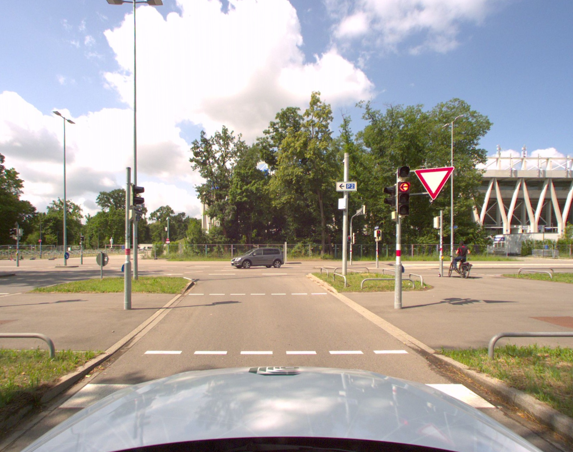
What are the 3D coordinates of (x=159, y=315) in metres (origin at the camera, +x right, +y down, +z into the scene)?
(-2.99, 2.05, 6.88)

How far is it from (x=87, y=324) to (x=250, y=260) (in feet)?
59.8

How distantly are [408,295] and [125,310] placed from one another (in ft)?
26.4

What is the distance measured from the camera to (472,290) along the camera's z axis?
34.7 ft

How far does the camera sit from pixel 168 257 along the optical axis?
41.4 m

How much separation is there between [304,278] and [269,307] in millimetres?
7261

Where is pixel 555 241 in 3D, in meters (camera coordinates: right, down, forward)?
(43.41, 2.57, 52.42)

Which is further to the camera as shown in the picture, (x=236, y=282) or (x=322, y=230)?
(x=322, y=230)

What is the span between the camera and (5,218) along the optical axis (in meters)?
60.7

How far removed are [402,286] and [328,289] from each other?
270cm

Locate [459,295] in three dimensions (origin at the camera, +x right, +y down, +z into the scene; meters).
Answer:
(5.24, 2.11, 9.58)

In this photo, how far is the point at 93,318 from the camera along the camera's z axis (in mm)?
6239

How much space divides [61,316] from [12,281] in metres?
10.4

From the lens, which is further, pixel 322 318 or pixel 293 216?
pixel 293 216

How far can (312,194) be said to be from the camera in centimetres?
3769

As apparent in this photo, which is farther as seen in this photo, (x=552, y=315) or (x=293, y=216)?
(x=293, y=216)

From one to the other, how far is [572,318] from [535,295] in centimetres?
329

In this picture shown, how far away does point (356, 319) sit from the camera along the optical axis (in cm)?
664

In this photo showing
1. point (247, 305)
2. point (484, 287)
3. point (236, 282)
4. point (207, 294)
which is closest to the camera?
point (247, 305)

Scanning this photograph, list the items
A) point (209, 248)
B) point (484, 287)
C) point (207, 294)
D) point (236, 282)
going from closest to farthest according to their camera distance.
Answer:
point (207, 294), point (484, 287), point (236, 282), point (209, 248)

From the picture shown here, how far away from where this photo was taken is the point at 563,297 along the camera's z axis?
928 cm

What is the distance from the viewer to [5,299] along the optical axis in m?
8.56

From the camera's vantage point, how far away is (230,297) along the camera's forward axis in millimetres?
9516
